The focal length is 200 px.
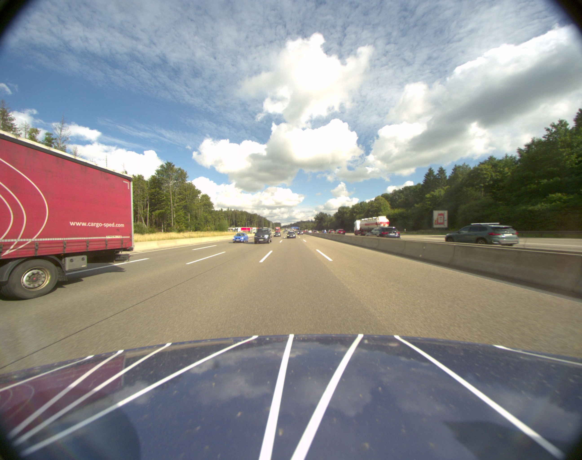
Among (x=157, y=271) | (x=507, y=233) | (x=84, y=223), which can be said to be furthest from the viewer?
(x=507, y=233)

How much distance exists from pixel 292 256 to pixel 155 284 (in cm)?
774

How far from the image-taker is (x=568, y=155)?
30.3 meters

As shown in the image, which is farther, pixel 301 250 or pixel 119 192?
pixel 301 250

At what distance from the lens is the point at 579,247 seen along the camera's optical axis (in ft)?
44.2

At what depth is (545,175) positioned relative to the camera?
35.2 m

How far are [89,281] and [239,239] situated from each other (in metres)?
21.2

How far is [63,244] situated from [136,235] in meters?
2.81

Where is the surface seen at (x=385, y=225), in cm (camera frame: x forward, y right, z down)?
(3803, 1730, -120)

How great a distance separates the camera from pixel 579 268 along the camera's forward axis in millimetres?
4492

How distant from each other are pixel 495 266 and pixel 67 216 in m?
12.9

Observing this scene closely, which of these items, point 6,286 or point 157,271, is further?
point 157,271

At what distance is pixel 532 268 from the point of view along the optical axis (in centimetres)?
535

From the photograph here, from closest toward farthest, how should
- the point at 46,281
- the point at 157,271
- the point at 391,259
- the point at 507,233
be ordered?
the point at 46,281 < the point at 157,271 < the point at 391,259 < the point at 507,233

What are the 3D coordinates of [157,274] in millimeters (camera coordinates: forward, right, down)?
(8515, -5594, 1757)

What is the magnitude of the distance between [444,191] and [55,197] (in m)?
82.7

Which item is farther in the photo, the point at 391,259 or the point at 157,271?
the point at 391,259

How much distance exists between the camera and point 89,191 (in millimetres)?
6555

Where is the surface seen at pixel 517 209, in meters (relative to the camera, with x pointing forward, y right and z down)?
(30.79, 33.93, -3.40)

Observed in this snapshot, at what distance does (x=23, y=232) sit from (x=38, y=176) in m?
1.47

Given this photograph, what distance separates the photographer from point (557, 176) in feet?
102

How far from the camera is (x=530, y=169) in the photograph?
113 ft

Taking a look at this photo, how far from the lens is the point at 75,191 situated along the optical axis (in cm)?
613
